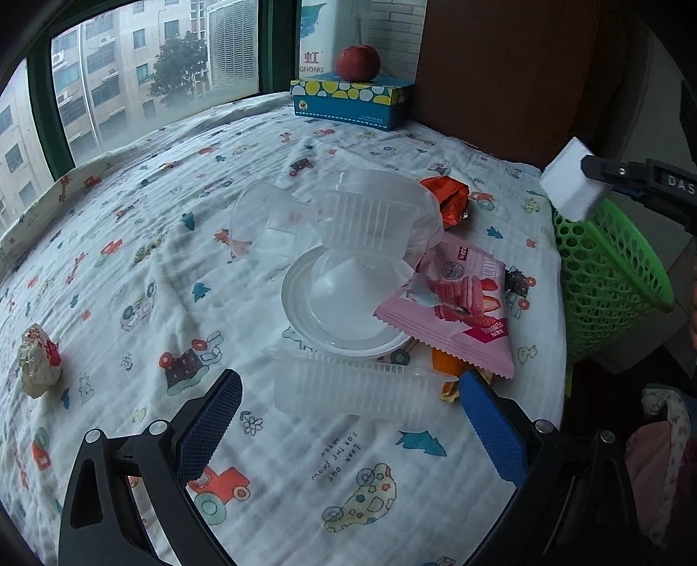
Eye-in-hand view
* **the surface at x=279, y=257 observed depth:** 21.5cm
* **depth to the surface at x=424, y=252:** 18.9cm
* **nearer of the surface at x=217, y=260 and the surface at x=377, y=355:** the surface at x=377, y=355
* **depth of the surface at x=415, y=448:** 12.9cm
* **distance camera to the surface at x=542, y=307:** 18.4cm
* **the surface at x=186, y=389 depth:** 13.8cm
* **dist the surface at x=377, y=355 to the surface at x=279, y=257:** 11.7cm
